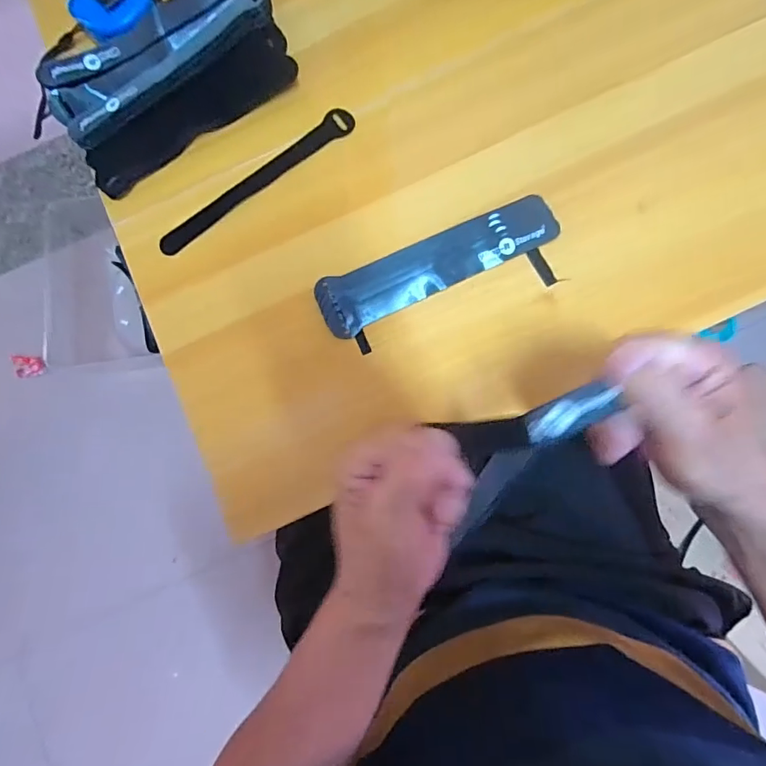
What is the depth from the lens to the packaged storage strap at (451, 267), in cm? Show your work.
Edge pixels: (326, 325), (560, 232)
Physical span parallel to the image plane ≈ 20.3 cm
Span in pixels = √((560 - 326)² + (325 - 232)²) = 252 px
Focal length ≈ 490 px
Distance from the camera = focal length · physical span / span in pixels = 490 · 20.3 / 252 = 39.5 cm
